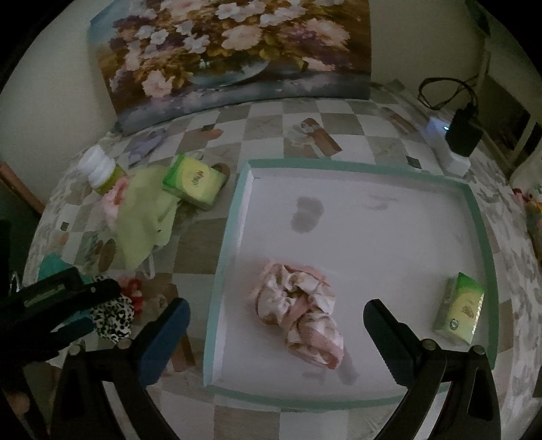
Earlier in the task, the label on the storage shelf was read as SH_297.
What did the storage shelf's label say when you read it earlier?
It said SH_297.
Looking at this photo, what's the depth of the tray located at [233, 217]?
7.9 inches or so.
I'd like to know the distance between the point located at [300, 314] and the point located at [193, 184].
That's roughly 6.9 inches.
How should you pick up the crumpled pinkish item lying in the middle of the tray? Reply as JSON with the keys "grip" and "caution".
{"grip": "pinch a raised fold gently from above", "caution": "it looks soft and crumpled, so avoid pressing down hard or dragging it"}
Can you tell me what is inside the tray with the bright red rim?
The tray's rim is teal-green rather than red, and it holds a crumpled pinkish item and a small green pack.
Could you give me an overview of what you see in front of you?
A white tray with a coloured rim sits on a table with a checked, patterned covering, and there are two items inside it. To its left are several small things, including a green pack, a pale green cloth-like item and a black-and-white patterned piece. A dark picture of flowers is behind the table, and black gripper parts show at the bottom edge.
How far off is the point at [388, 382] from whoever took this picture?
5.3 inches from the camera.
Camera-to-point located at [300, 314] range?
I'd say 6.0 inches.
